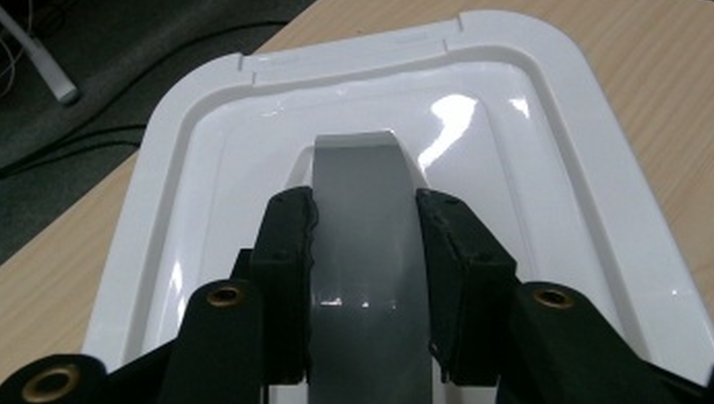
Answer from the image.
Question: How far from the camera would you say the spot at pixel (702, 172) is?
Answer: 0.275 m.

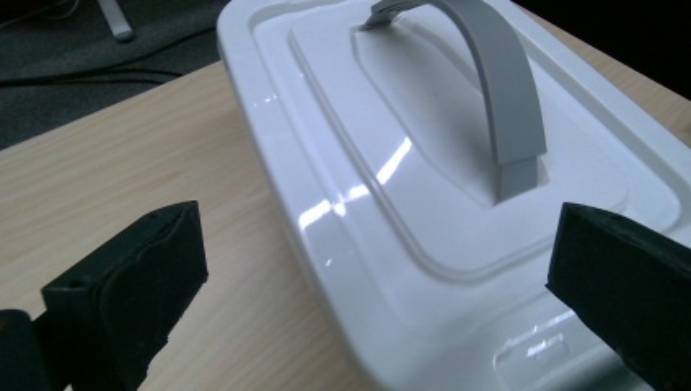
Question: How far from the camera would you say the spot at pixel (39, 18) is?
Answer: 1.463 m.

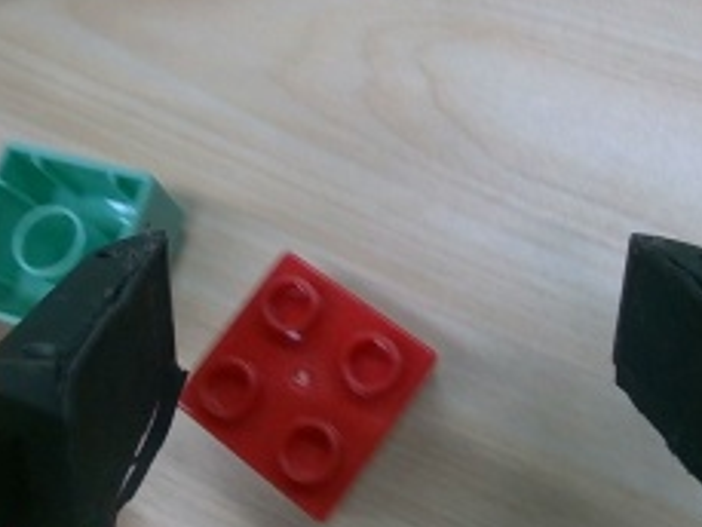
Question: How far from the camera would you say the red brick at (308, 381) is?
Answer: 0.112 m.

